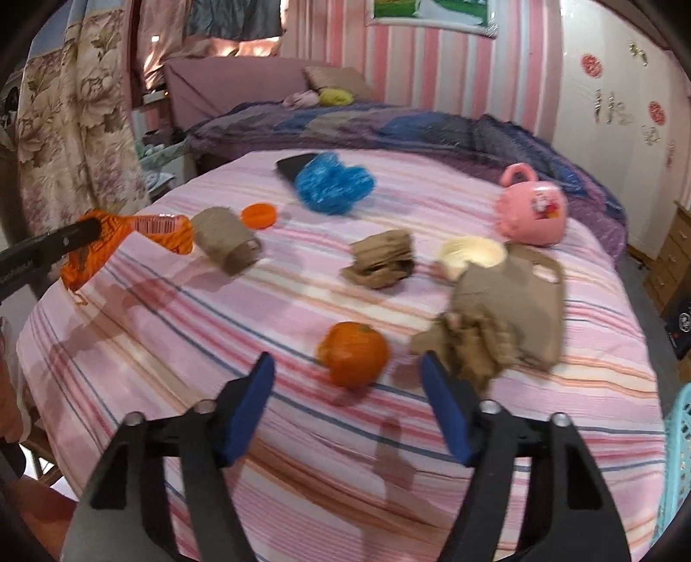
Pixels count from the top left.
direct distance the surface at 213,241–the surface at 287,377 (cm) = 12.1
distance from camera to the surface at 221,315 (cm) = 17.7
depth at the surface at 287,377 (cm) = 14.4
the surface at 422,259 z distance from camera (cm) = 23.3
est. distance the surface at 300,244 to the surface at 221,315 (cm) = 10.3
